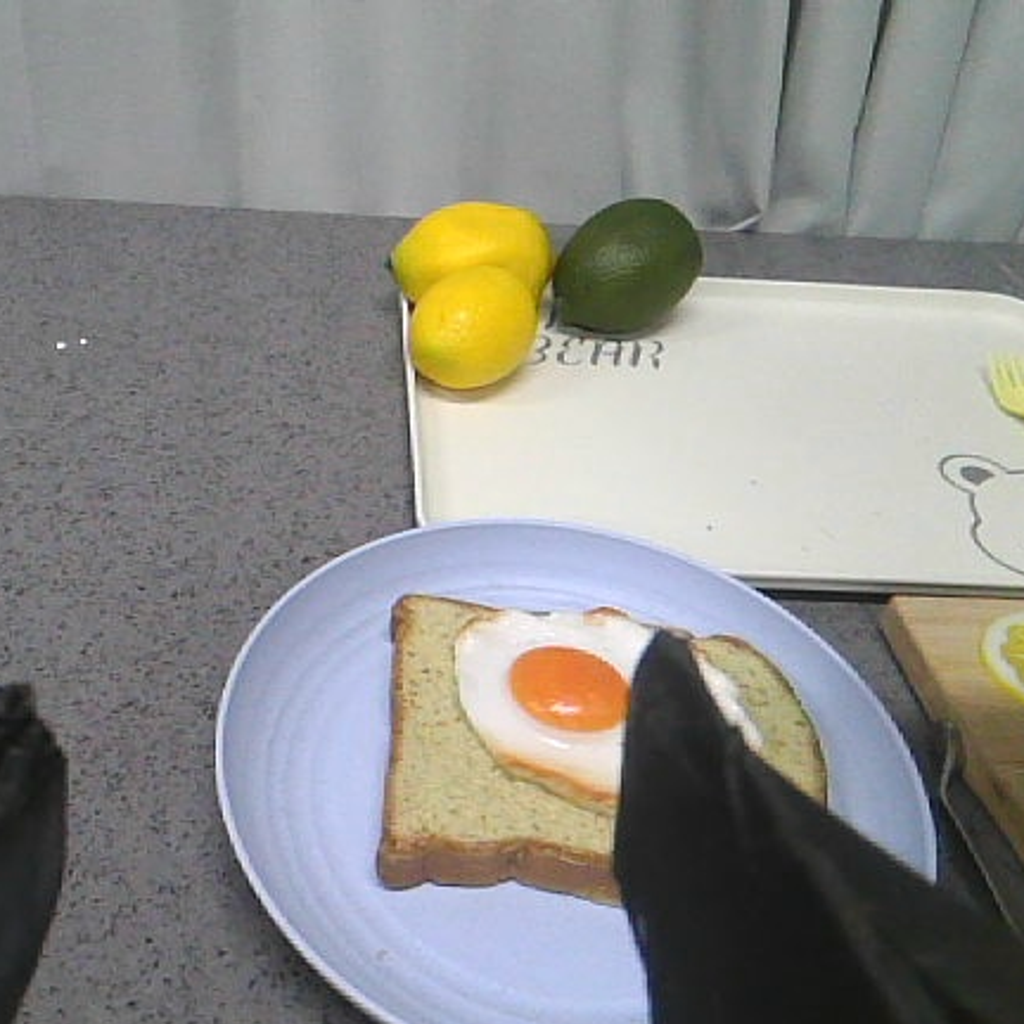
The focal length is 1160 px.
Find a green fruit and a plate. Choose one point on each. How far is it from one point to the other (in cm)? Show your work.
Green fruit: pixel (631, 261), depth ~ 60.6 cm
Plate: pixel (515, 982), depth ~ 34.2 cm
Difference across the image ~ 28.5 cm
Depth difference = 60.6 - 34.2 = 26.4 cm
Distance = sqrt(difference across the image**2 + depth difference**2) = sqrt(28.5**2 + 26.4**2) = 38.8 cm
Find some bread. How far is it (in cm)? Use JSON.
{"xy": [463, 823], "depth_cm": 35.4}
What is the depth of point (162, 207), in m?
0.744
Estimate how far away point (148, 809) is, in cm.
37.9
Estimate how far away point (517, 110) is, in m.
0.717
